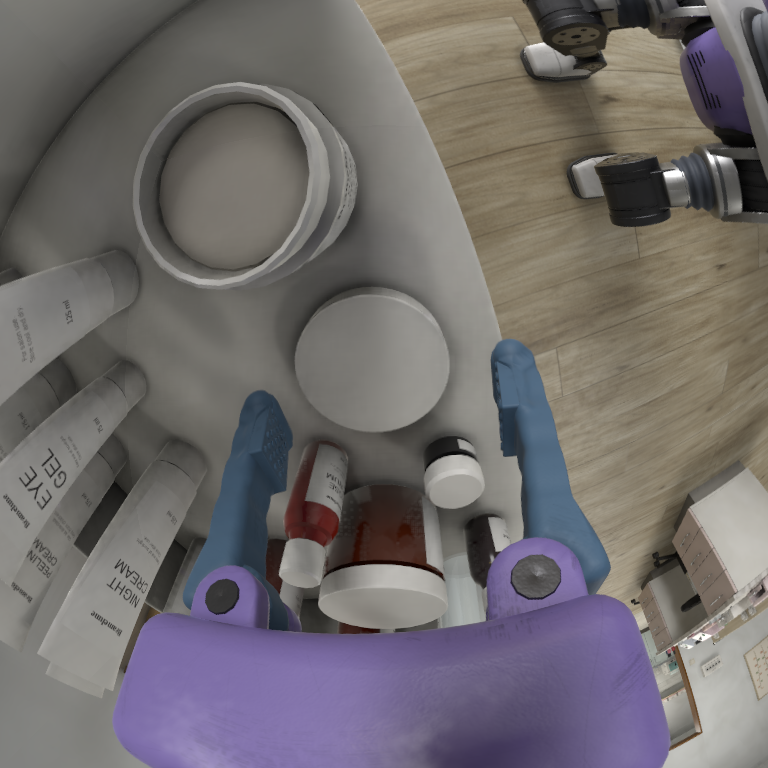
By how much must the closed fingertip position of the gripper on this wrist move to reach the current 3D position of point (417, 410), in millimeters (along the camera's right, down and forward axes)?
(16, 8, 27)

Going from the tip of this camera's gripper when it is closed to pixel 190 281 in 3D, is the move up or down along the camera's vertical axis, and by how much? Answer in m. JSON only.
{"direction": "up", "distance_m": 0.036}

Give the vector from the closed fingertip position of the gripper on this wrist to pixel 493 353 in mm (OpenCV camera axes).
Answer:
(41, -16, -17)

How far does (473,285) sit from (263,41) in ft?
0.512

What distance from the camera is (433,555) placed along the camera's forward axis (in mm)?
172

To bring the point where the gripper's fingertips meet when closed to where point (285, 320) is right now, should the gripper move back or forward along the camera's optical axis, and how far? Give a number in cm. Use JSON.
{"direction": "forward", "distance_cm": 1.8}

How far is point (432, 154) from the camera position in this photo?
0.374 ft

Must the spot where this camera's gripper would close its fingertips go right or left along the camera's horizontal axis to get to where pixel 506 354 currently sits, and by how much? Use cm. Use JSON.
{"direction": "right", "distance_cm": 4.4}

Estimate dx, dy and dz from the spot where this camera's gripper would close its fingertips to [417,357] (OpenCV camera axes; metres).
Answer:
(0.015, -0.017, 0.012)

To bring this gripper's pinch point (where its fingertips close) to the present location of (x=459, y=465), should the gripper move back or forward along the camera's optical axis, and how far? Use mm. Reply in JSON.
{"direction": "forward", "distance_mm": 27}

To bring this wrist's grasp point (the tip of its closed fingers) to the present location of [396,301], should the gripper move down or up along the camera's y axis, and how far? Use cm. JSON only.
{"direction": "up", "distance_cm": 3.9}

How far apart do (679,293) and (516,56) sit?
34.72 inches

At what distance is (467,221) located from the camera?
721 mm

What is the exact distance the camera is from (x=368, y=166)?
11.7 centimetres

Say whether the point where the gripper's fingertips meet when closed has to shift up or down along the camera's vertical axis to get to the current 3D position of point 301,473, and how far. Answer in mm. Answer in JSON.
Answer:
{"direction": "down", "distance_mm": 43}

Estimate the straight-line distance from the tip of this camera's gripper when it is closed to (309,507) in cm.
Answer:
6.5

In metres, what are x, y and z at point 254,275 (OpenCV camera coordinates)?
(-0.037, -0.031, 0.085)

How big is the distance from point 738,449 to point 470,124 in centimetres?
230.7

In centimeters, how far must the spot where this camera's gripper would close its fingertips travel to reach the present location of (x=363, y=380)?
2.2

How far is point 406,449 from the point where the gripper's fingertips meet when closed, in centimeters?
6.9
